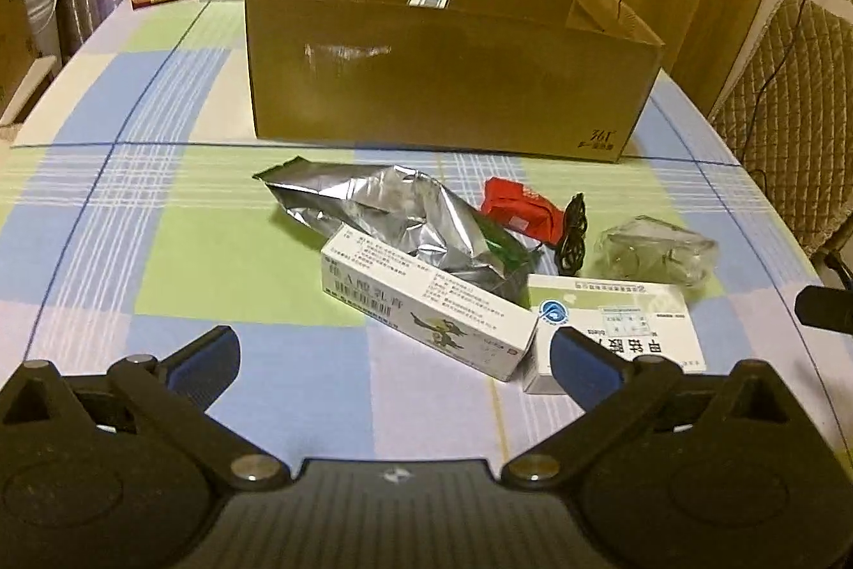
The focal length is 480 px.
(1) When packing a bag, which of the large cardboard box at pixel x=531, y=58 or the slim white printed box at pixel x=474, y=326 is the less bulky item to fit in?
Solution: The slim white printed box.
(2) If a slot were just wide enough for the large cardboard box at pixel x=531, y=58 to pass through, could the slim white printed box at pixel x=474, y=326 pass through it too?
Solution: Yes.
